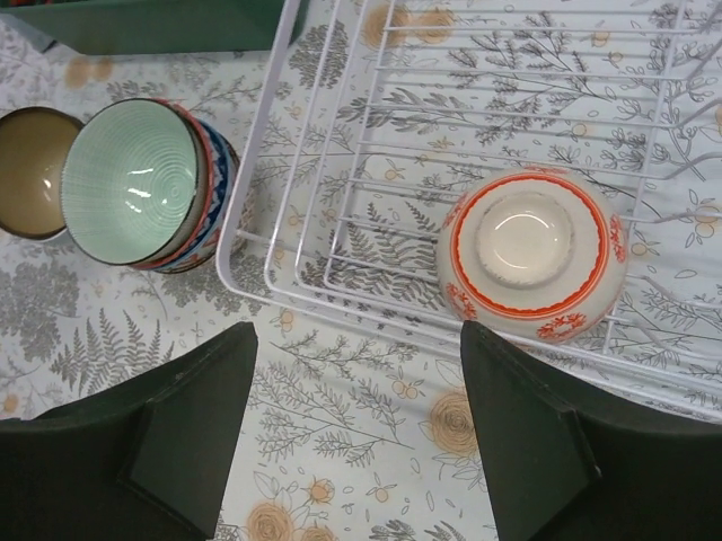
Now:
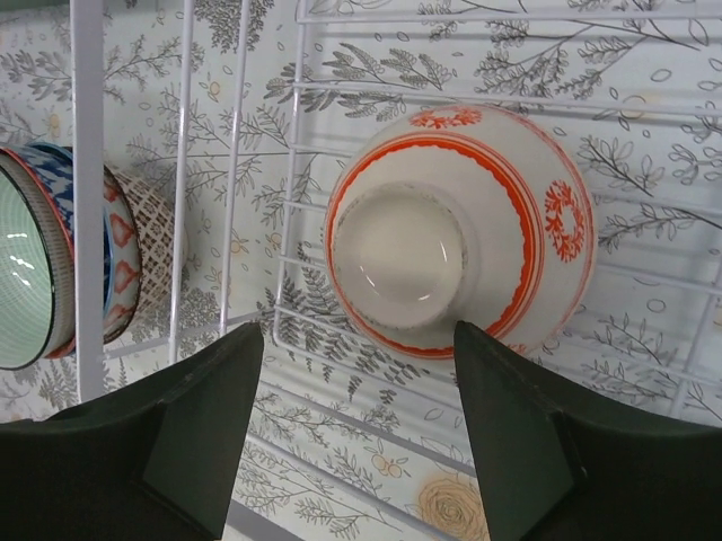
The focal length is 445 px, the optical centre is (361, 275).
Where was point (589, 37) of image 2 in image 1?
[553, 92]
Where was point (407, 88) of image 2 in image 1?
[440, 115]
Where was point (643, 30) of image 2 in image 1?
[582, 90]
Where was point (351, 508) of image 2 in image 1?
[369, 435]
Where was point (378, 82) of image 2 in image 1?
[421, 111]
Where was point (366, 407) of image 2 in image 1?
[391, 340]
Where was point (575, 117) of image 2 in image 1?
[546, 134]
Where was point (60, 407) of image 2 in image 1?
[71, 379]
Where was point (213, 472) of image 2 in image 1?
on the gripper
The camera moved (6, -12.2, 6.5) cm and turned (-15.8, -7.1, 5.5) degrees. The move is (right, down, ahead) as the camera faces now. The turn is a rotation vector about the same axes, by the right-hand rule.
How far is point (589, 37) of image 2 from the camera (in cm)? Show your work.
Same point in image 1: (553, 92)
Lens distortion: small
Corrected for the turn = (553, 92) rotated by (15.8, 7.1, -5.5) degrees = (637, -123)
Parallax in y = -123 - 37 = -160 px
Pixels from centre = -123 - 275 = -398 px
Depth = (focal length * move down - pixels from centre * move ahead) / parallax = (445 * (-12.2) - (-398) * 6.5) / (-160) = (-5429 - (-2587)) / (-160) = -2842 / (-160) = 17.8 cm
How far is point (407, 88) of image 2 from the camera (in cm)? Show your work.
Same point in image 1: (440, 115)
Lens distortion: small
Corrected for the turn = (440, 115) rotated by (15.8, 7.1, -5.5) degrees = (491, -63)
Parallax in y = -63 - 88 = -151 px
Pixels from centre = -63 - 275 = -338 px
Depth = (focal length * move down - pixels from centre * move ahead) / parallax = (445 * (-12.2) - (-338) * 6.5) / (-151) = (-5429 - (-2197)) / (-151) = -3232 / (-151) = 21.4 cm
